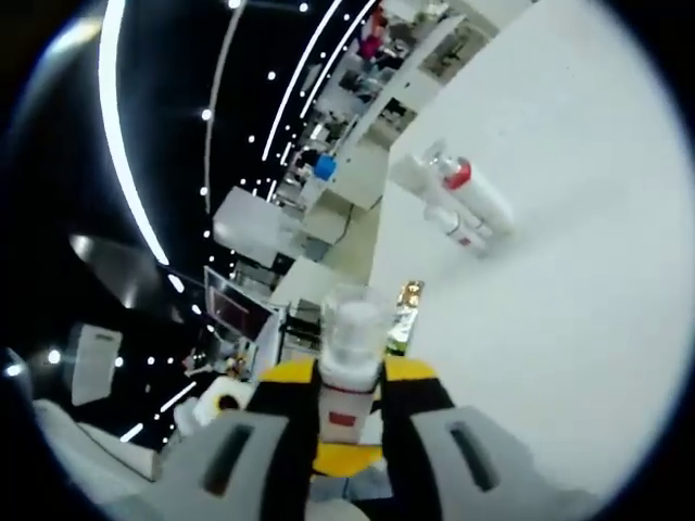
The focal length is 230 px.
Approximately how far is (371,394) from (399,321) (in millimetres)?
355

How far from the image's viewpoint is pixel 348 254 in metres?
3.29

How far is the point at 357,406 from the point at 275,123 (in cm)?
564.4

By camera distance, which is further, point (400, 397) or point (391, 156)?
point (391, 156)

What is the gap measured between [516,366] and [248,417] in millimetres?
272

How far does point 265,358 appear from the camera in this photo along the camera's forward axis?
1.842 feet

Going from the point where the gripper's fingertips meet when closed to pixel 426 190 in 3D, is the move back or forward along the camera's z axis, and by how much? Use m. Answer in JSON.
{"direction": "forward", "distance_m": 0.138}

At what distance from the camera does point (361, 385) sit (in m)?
0.09

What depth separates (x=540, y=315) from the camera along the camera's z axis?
18.7 centimetres

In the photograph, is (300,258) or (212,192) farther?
(212,192)

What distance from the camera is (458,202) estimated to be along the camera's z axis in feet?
0.84

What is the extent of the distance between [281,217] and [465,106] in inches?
158.02

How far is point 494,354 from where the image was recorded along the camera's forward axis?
0.22 metres

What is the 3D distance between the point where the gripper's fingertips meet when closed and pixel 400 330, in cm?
31.7

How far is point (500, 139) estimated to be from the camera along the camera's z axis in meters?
0.34

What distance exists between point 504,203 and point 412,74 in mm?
2071

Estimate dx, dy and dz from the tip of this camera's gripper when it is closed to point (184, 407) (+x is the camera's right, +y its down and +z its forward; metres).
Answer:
(-0.176, 0.094, 0.016)

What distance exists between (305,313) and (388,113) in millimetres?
3691

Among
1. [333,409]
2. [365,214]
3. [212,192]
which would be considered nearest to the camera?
[333,409]

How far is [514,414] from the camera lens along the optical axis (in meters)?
0.15

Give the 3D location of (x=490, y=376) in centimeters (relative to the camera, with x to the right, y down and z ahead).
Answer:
(17.4, 14.6, 21.3)

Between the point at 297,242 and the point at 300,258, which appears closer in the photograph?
the point at 300,258

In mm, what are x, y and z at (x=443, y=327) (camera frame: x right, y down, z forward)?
(150, 110, 327)

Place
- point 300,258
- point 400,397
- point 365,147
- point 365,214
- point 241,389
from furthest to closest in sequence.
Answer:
point 365,214, point 365,147, point 300,258, point 241,389, point 400,397

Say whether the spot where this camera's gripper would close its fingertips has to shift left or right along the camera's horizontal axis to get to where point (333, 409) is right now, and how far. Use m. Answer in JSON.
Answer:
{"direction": "left", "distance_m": 0.019}

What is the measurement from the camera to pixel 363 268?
2625 mm

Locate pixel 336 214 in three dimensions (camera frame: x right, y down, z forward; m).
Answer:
(-0.217, -0.745, 3.844)
